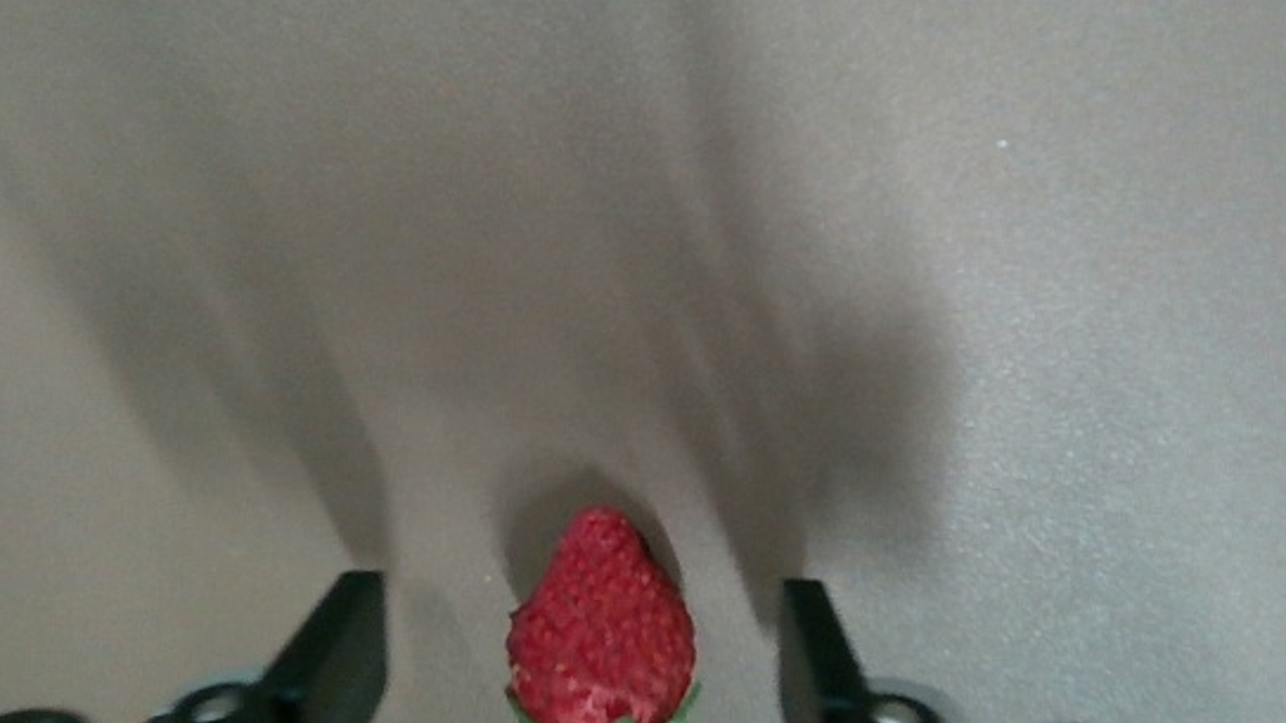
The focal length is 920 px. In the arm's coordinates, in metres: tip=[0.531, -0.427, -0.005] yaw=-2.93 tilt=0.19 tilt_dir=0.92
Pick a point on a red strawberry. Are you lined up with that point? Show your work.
Red strawberry: pixel (602, 636)
Where the gripper would land: (582, 649)
Error right in the image: about 0.007 m
Error up in the image: about 0.013 m
Image right, in the arm's axes = (cos(yaw), sin(yaw)) = (cos(-2.93), sin(-2.93)) = (-0.978, -0.210)
Image up, in the arm's axes = (-sin(yaw), cos(yaw)) = (0.210, -0.978)
Move = error right * image right + error up * image up = 0.007 * (-0.978, -0.210) + 0.013 * (0.210, -0.978) = (-0.004, -0.014) m
Goal = tip + move = (0.531, -0.427) + (-0.004, -0.014) = (0.527, -0.441) m
Distance to move = sqrt((-0.004)^2 + (-0.014)^2) = 0.015 m
Lined up (within 0.02 m)? 0.015 < 0.02, so yes
